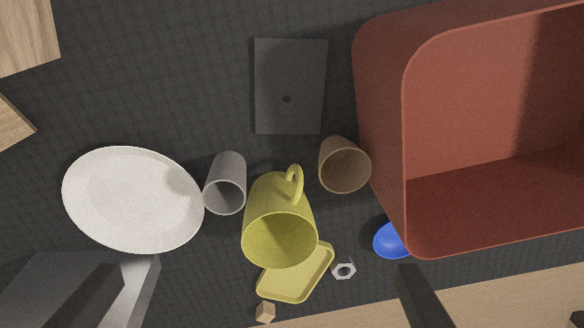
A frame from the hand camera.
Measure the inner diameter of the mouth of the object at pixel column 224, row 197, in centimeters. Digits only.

4.7

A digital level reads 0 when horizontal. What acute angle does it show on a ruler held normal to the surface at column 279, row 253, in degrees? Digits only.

2

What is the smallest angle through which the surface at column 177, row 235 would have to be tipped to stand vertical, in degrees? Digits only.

47

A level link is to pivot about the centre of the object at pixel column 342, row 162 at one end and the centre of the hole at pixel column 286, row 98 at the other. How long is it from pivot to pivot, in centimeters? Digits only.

10.2

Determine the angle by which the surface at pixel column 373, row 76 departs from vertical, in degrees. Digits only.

0

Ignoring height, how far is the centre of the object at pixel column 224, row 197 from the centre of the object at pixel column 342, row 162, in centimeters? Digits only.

15.0

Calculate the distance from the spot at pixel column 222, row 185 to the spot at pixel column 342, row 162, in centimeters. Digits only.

17.2

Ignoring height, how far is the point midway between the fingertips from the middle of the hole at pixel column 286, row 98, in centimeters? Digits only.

5.4

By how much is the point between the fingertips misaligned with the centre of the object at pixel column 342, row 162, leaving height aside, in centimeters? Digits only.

15.7

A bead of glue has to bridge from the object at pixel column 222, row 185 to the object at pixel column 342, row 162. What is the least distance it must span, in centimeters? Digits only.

9.1

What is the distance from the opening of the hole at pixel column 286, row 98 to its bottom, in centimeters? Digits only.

0.5

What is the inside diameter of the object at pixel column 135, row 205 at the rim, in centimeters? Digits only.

18.0

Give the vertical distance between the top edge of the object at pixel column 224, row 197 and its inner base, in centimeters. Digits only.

7.3

